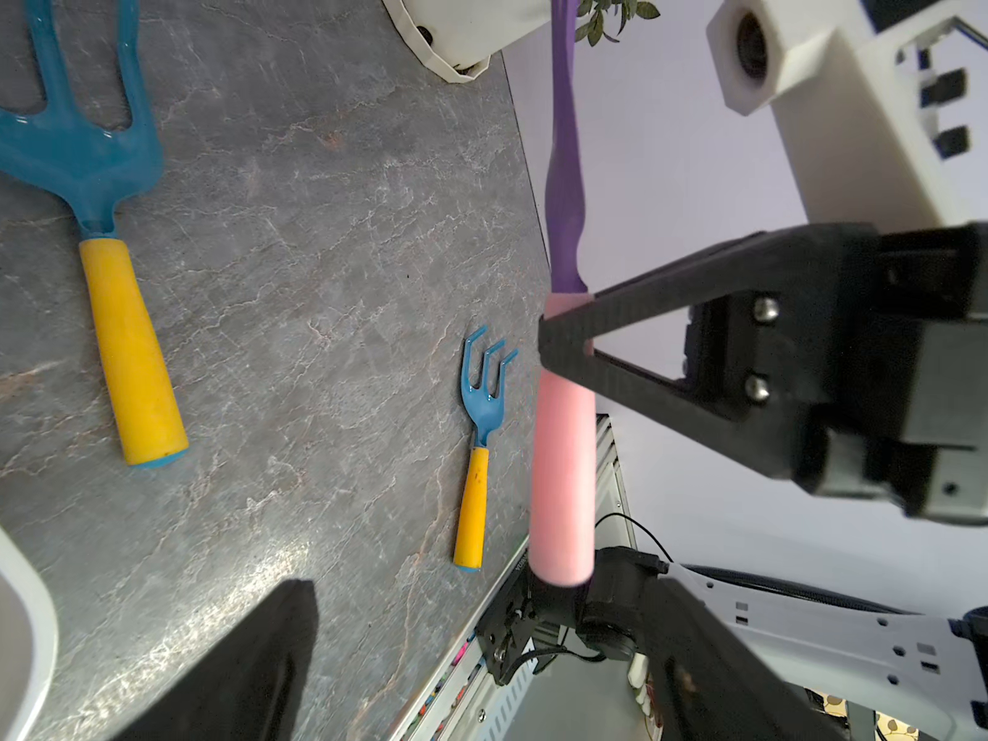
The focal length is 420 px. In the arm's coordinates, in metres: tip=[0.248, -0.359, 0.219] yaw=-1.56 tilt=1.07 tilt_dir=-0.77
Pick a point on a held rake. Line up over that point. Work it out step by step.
Held rake: at (560, 475)
Where the gripper would land: (167, 523)
Offset right in the picture ≈ 0.047 m
Offset up in the picture ≈ 0.024 m
Picture right, in the arm's axes = (cos(yaw), sin(yaw)) = (cos(-1.56), sin(-1.56)) = (0.011, -1.000)
Picture up, in the arm's axes = (-sin(yaw), cos(yaw)) = (1.000, 0.011)
Move = offset right × picture right + offset up × picture up = 0.047 × (0.011, -1.000) + 0.024 × (1.000, 0.011) = (0.025, -0.047) m
New position = tip + move = (0.248, -0.359) + (0.025, -0.047) = (0.273, -0.406) m
Length of the move = √(0.025² + (-0.047)²) = 0.053 m
Lined up before the move (within 0.02 m)? 0.053 ≥ 0.02, so no
